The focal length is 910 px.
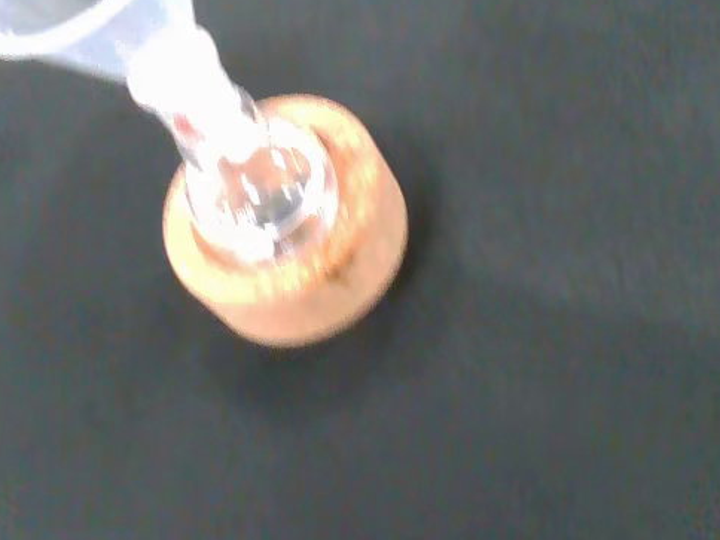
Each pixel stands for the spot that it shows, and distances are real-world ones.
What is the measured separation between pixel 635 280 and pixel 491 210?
5.6 cm

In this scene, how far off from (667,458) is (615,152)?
0.107 meters

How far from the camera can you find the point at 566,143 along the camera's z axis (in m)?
0.313

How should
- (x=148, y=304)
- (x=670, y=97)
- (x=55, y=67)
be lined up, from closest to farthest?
(x=670, y=97) → (x=148, y=304) → (x=55, y=67)

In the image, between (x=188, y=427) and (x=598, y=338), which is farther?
(x=188, y=427)

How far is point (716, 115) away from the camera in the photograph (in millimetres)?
297

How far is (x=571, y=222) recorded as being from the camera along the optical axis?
297 mm

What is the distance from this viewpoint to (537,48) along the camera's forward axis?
1.108 ft

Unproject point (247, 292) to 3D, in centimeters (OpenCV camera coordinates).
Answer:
(-3.5, 0.7, 28.7)

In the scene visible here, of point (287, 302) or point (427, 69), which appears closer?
point (287, 302)

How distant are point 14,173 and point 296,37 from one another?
0.138 meters

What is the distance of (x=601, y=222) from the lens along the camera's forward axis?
0.293m

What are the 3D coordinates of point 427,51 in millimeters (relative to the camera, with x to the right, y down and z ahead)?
(27, -86, 357)

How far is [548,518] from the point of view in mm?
255

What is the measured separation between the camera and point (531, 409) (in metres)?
0.271

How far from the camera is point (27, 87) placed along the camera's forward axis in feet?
1.427

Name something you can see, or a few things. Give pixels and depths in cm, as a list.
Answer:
- flask [255, 183]: 27.1 cm
